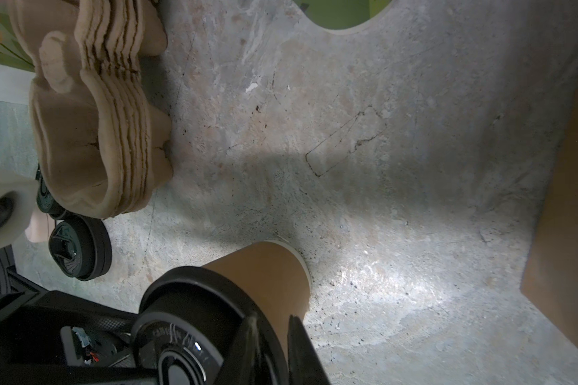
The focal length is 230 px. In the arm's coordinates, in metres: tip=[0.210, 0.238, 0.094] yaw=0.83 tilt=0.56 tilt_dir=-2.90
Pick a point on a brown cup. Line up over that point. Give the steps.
Brown cup: at (264, 267)
Going straight down, the gripper lands at: (322, 250)
Error right in the image ≈ -0.023 m
Error up in the image ≈ 0.003 m
Image right, in the arm's axes = (cos(yaw), sin(yaw)) = (cos(0.83), sin(0.83)) = (0.675, 0.738)
Image up, in the arm's axes = (-sin(yaw), cos(yaw)) = (-0.738, 0.675)
Move = error right * image right + error up * image up = -0.023 * (0.675, 0.738) + 0.003 * (-0.738, 0.675) = (-0.018, -0.015) m
Goal = tip + move = (0.210, 0.238) + (-0.018, -0.015) = (0.192, 0.223) m
Distance to move = sqrt((-0.018)^2 + (-0.015)^2) = 0.023 m
Lined up already (within 0.02 m)? 0.023 >= 0.02, so no
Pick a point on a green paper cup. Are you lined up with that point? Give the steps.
Green paper cup: at (343, 17)
Going straight down, the gripper lands at: (322, 250)
Error right in the image ≈ 0.013 m
Error up in the image ≈ 0.137 m
Image right, in the arm's axes = (cos(yaw), sin(yaw)) = (cos(0.83), sin(0.83)) = (0.675, 0.738)
Image up, in the arm's axes = (-sin(yaw), cos(yaw)) = (-0.738, 0.675)
Move = error right * image right + error up * image up = 0.013 * (0.675, 0.738) + 0.137 * (-0.738, 0.675) = (-0.092, 0.102) m
Goal = tip + move = (0.210, 0.238) + (-0.092, 0.102) = (0.118, 0.340) m
Distance to move = sqrt((-0.092)^2 + 0.102^2) = 0.137 m
Lined up (within 0.02 m)? 0.137 >= 0.02, so no
